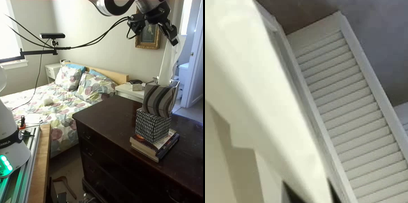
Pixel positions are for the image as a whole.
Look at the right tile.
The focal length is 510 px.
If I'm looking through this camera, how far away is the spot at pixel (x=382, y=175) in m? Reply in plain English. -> The depth is 1.66m.
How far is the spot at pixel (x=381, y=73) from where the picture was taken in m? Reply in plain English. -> Estimated at 2.58m.
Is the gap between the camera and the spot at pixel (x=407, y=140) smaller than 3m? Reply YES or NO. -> YES
